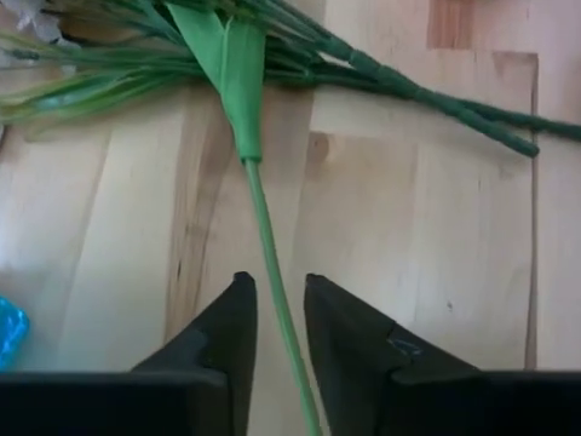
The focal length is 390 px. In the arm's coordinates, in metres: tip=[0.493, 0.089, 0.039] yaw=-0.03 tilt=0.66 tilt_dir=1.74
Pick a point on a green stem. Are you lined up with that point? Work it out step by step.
Green stem: pixel (265, 242)
Where the gripper would land, going straight down: (288, 302)
Error right in the image ≈ -0.009 m
Error up in the image ≈ 0.022 m
Image right, in the arm's axes = (cos(yaw), sin(yaw)) = (cos(-0.03), sin(-0.03)) = (1.000, -0.030)
Image up, in the arm's axes = (-sin(yaw), cos(yaw)) = (0.030, 1.000)
Move = error right · image right + error up · image up = -0.009 · (1.000, -0.030) + 0.022 · (0.030, 1.000) = (-0.008, 0.022) m
New position = tip + move = (0.493, 0.089) + (-0.008, 0.022) = (0.485, 0.111) m
Length of the move = √((-0.008)² + 0.022²) = 0.023 m
Lined up (within 0.02 m)? 0.023 ≥ 0.02, so no
